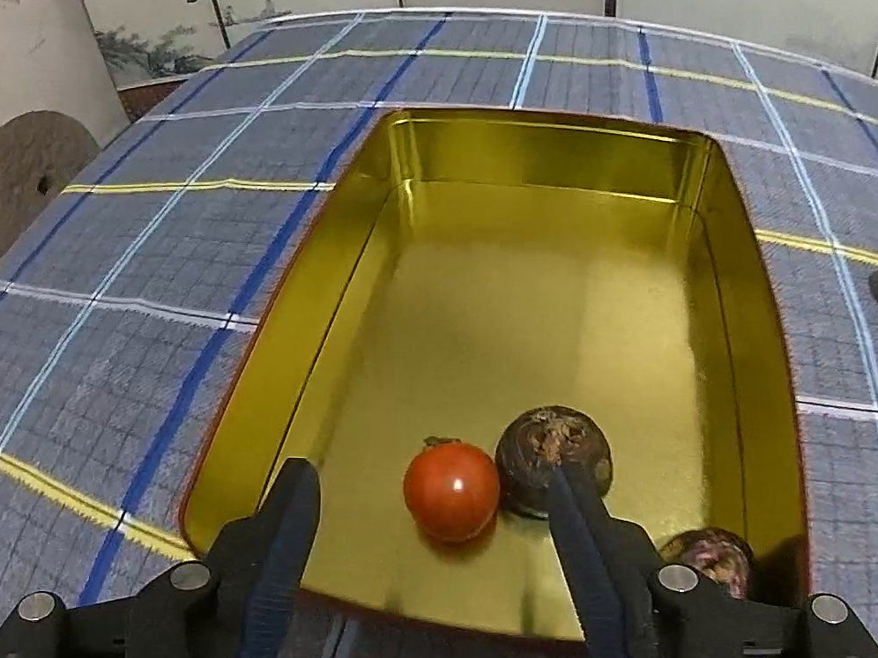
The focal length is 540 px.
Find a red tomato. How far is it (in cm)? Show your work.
Position in the image: (450, 479)
Opposite edges: (451, 441), (451, 542)
Size in the image = 542 - 441 = 101 px
Real size ≈ 3.2 cm
Depth = focal length · real size / size in the image = 540 · 3.2 / 101 = 17.1 cm
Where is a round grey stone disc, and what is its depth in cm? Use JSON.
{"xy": [33, 153], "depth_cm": 115.7}
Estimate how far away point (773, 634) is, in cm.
6.2
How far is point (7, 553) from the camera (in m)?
0.174
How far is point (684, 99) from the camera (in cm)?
35.9
